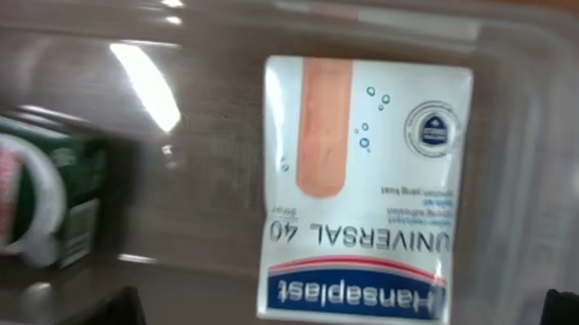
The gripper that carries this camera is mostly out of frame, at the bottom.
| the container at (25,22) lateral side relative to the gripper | Left. |
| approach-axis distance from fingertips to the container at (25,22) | 6 inches. |
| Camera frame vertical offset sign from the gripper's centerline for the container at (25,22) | Up. |
